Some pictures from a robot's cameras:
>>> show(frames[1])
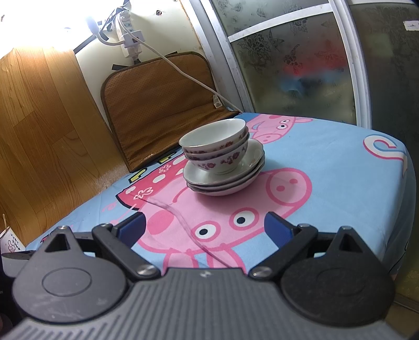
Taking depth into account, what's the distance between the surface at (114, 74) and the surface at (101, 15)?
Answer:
Looks like 230 mm.
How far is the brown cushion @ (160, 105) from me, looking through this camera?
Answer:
Somewhere near 559 mm.
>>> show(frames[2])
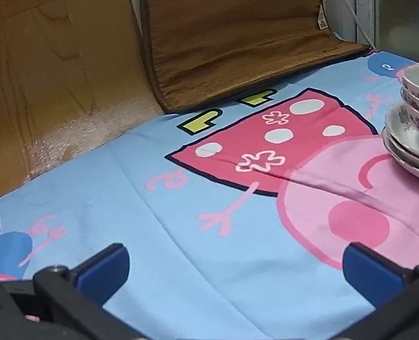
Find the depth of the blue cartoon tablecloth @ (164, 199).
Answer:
289 mm from the camera.
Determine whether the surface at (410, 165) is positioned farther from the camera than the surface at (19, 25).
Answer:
Nope.
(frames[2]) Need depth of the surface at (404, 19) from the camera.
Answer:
Close to 541 mm.
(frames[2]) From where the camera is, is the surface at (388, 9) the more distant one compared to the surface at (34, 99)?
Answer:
Yep.
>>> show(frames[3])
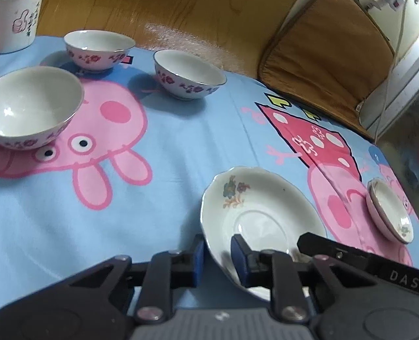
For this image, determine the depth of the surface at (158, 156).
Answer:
204 mm, roughly.
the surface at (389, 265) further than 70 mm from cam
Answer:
Yep.
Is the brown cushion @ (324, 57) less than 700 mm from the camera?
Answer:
Yep.
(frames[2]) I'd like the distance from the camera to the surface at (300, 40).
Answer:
The camera is 556 mm from the surface at (300, 40).
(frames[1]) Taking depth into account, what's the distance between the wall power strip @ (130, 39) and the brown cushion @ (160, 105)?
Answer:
Roughly 223 mm.
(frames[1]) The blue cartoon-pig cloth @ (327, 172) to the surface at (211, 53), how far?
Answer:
Close to 573 mm.
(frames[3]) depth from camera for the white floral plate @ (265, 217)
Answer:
Roughly 191 mm from the viewpoint.
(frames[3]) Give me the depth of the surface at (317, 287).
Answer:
Roughly 77 mm from the viewpoint.
